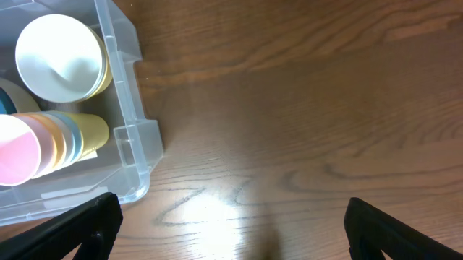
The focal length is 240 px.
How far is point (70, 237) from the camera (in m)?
0.07
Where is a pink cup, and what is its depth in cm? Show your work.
Location: (19, 145)
Opposite edges: (20, 120), (20, 183)
Span in the image = 183 - 120 = 63 px
Real span ~ 6.7 cm
Distance from the camera = focal length * real span / span in the image = 240 * 6.7 / 63 = 25.5 cm
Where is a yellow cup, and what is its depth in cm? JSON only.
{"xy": [92, 125], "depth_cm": 34.6}
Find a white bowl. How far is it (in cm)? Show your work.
Location: (60, 55)
Opposite edges: (21, 78), (97, 40)
Span in the image = sqrt((97 - 21)**2 + (78 - 40)**2) = 85 px
Real span ~ 11.6 cm
Distance from the camera = focal length * real span / span in the image = 240 * 11.6 / 85 = 32.8 cm
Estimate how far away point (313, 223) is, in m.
0.41
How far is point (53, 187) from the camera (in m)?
0.42
